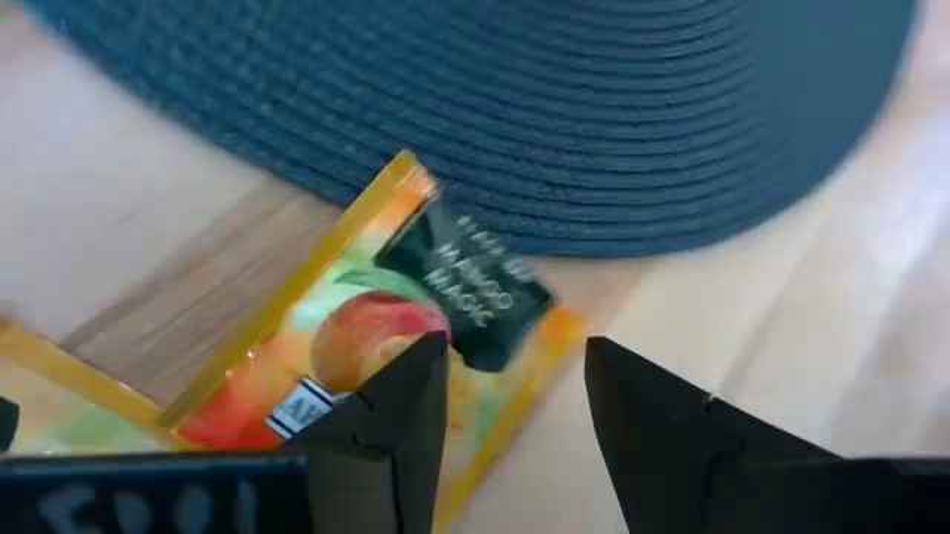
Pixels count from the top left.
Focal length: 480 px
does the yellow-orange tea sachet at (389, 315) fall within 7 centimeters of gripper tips yes
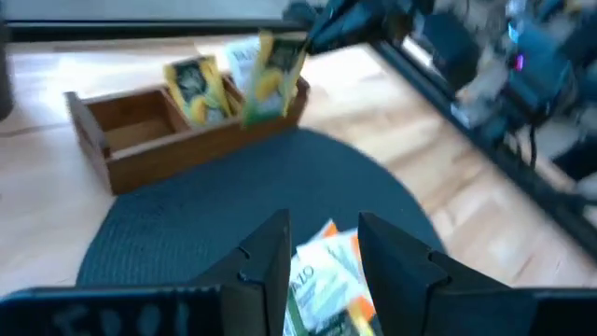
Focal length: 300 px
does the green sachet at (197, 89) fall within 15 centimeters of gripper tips no
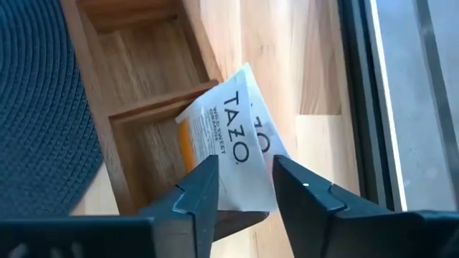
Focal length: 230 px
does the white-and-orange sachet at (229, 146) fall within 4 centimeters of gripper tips yes
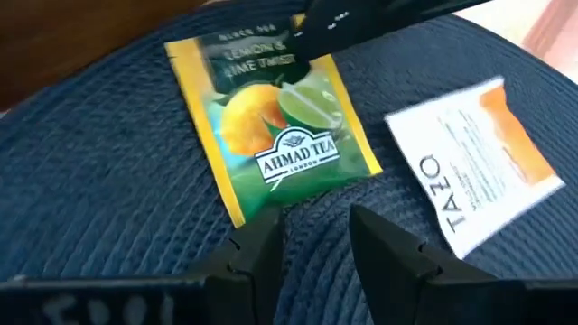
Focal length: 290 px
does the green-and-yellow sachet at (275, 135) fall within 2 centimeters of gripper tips no
